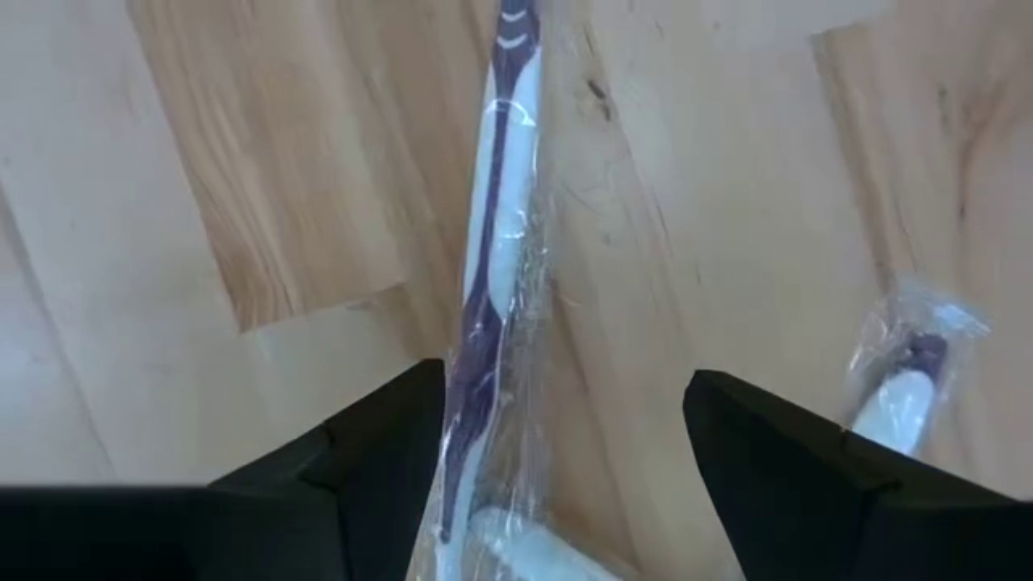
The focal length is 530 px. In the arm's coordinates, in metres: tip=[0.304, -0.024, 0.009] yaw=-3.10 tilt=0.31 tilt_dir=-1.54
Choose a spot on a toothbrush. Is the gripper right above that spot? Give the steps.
Toothbrush: pixel (507, 146)
Where the gripper would land: (559, 362)
Error right in the picture: about -0.013 m
Error up in the picture: about 0.053 m
Picture right, in the arm's axes = (cos(yaw), sin(yaw)) = (cos(-3.10), sin(-3.10)) = (-0.999, -0.042)
Picture up, in the arm's axes = (-sin(yaw), cos(yaw)) = (0.042, -0.999)
Move = error right * picture right + error up * picture up = -0.013 * (-0.999, -0.042) + 0.053 * (0.042, -0.999) = (0.015, -0.052) m
Goal = tip + move = (0.304, -0.024) + (0.015, -0.052) = (0.319, -0.076) m
Distance to move = sqrt(0.015^2 + (-0.052)^2) = 0.054 m
Lined up (within 0.02 m)? 0.054 >= 0.02, so no
